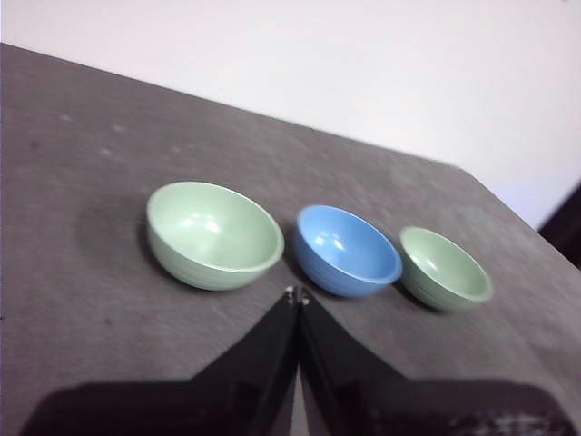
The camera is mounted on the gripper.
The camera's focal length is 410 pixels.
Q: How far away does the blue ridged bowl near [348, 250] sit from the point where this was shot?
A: Maybe 54.2 cm.
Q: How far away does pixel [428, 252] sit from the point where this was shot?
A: Maybe 62.1 cm.
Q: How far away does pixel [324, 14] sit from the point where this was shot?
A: Maybe 76.5 cm.
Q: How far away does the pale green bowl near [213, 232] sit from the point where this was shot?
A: Maybe 45.8 cm.
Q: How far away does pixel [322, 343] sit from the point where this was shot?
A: Maybe 9.3 cm.
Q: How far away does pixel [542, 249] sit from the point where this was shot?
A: Maybe 93.2 cm.
